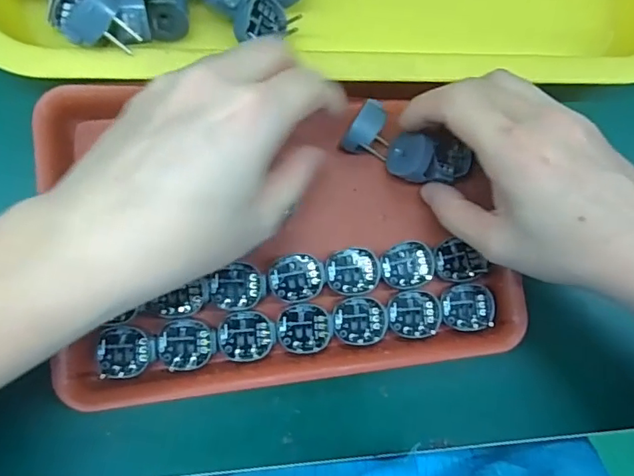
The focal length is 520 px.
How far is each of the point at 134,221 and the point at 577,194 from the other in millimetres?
174

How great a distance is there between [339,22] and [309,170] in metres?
0.111

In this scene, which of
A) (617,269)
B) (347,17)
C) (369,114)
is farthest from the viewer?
(347,17)

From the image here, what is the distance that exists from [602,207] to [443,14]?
15.8 cm

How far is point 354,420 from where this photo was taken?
280 mm

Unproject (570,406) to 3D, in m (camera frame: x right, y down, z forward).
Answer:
(0.142, 0.094, 0.293)

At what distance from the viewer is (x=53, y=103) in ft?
0.845

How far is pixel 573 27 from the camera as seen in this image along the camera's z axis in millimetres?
300

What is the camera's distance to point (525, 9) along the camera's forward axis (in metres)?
0.307

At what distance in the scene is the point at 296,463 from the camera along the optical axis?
0.911 ft

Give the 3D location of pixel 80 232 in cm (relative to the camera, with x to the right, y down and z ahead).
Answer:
(-7.8, -0.2, 17.2)

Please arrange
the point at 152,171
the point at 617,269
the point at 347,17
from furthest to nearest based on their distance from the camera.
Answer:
the point at 347,17
the point at 617,269
the point at 152,171

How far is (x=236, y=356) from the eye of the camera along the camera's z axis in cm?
26.6

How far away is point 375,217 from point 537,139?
0.327ft

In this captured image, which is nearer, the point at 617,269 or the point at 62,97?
the point at 617,269

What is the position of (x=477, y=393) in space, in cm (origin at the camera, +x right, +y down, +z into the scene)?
(9.0, 8.7, 29.3)

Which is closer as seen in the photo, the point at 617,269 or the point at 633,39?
the point at 617,269

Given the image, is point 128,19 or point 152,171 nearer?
point 152,171

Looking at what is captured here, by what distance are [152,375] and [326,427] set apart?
0.310 feet

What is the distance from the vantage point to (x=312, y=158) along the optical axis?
0.782 feet

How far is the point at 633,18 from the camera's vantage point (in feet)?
0.964

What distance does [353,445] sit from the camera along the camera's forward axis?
280mm

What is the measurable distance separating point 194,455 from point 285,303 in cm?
8.9
